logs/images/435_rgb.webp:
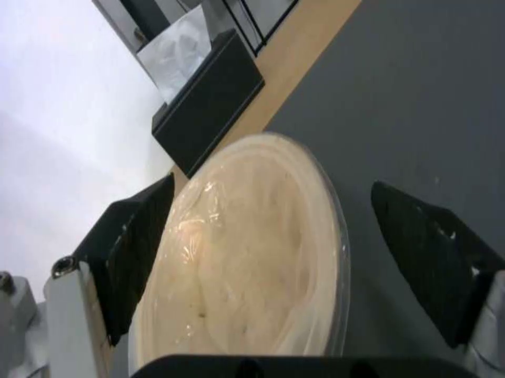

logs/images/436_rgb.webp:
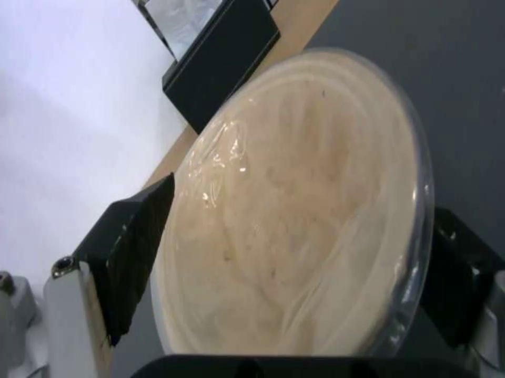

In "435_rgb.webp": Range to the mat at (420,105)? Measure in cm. 20.7 centimetres
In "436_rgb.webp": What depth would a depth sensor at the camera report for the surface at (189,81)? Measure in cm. 41.1 centimetres
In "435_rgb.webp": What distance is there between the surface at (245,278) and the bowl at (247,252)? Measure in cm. 1.6 centimetres
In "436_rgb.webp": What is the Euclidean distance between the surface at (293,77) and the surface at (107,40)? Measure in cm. 48.6 centimetres
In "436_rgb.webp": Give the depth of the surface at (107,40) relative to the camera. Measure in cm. 50.0 centimetres
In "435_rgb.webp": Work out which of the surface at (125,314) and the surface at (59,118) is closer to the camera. The surface at (125,314)
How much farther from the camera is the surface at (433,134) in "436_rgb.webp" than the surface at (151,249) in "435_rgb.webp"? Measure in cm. 5.7 centimetres
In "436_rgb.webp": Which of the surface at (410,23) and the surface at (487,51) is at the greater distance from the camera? The surface at (410,23)
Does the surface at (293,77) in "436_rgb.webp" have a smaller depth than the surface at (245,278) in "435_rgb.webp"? Yes
